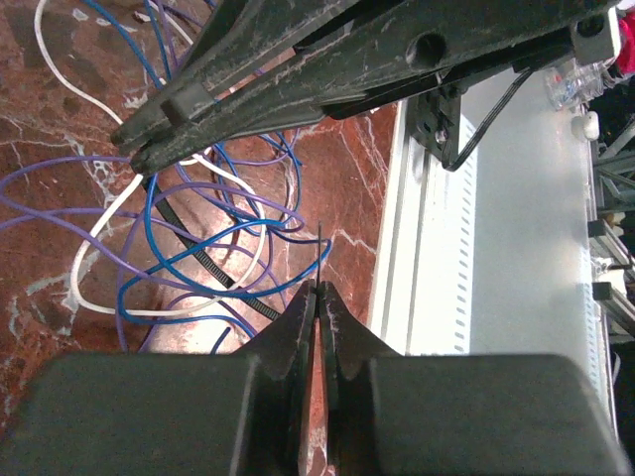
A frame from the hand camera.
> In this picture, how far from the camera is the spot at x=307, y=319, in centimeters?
Approximately 10.2 cm.
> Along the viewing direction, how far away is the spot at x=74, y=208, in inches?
The camera is 6.3 in from the spot at x=74, y=208.
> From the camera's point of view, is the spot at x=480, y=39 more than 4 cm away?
Yes
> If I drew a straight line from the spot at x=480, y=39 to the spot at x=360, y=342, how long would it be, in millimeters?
It's about 75 mm.
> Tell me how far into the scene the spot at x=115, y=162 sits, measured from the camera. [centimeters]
The depth is 17.3 cm.
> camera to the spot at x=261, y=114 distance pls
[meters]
Maybe 0.094 m.
